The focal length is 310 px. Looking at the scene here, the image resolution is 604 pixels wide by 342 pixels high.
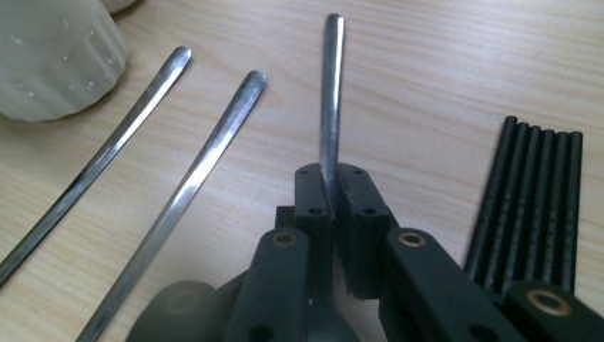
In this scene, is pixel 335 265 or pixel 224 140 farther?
pixel 224 140

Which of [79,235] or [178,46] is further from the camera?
[178,46]

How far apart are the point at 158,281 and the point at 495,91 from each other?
0.16 m

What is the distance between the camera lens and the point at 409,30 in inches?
6.14

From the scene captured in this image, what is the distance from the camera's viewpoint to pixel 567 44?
147mm

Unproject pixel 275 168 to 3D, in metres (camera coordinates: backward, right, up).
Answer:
(-0.123, -0.010, 0.001)

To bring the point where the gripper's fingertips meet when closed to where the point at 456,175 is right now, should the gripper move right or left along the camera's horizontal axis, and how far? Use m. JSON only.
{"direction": "right", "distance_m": 0.051}

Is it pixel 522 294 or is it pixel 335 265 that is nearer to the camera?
pixel 522 294

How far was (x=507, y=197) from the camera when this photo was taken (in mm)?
111

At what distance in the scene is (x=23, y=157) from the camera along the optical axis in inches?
5.10

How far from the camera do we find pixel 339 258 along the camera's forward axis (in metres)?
0.09

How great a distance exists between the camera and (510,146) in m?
0.12

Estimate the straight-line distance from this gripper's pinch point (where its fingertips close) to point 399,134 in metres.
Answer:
0.04

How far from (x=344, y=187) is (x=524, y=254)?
0.07 meters

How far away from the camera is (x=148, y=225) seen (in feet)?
0.37

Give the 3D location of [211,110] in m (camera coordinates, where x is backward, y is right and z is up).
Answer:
(-0.137, -0.040, 0.027)

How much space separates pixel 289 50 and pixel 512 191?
113 mm

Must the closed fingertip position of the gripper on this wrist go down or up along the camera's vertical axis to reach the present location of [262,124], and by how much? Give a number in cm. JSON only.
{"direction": "up", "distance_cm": 2.6}

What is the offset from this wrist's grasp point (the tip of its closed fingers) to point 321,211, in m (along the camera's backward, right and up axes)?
(0.038, -0.004, -0.003)

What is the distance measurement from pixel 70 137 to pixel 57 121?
0.01 metres

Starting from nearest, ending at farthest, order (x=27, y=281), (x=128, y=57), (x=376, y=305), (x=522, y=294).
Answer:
(x=522, y=294)
(x=376, y=305)
(x=27, y=281)
(x=128, y=57)

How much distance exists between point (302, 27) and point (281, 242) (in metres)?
0.13

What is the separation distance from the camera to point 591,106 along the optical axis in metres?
0.13

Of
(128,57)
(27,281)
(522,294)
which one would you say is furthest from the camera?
(128,57)

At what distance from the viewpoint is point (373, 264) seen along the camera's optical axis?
7.4cm

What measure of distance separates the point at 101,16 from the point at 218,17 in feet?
0.19

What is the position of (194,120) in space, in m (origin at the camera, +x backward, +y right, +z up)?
(-0.135, -0.047, 0.022)
